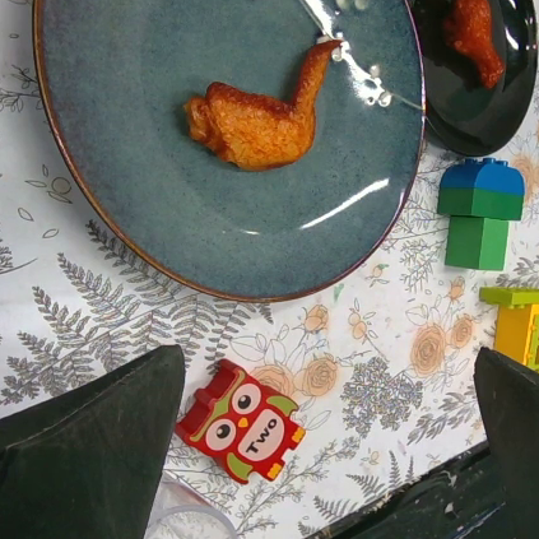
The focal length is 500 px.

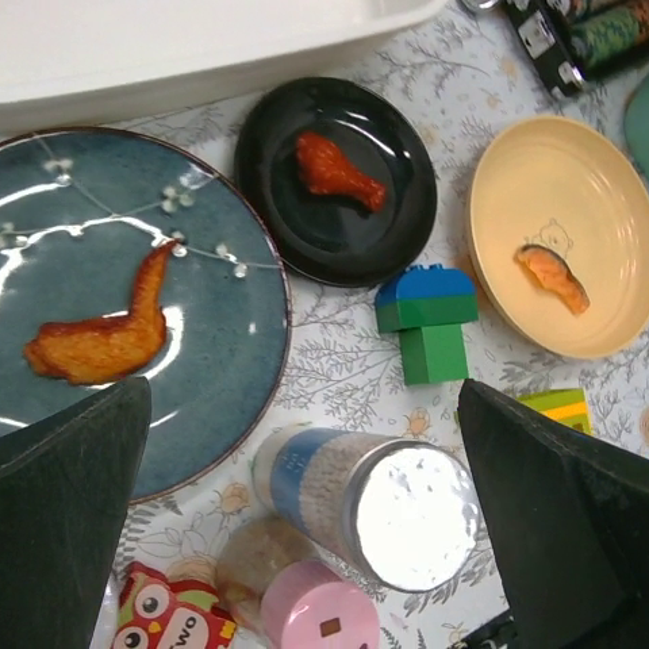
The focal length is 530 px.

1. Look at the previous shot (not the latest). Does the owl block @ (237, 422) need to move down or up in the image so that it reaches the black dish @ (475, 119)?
up
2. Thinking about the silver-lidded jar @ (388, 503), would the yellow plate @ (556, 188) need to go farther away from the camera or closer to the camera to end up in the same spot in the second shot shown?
closer
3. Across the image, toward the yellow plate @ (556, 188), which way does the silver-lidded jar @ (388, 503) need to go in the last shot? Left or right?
right
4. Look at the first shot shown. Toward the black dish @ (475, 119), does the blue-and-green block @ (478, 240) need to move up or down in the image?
up
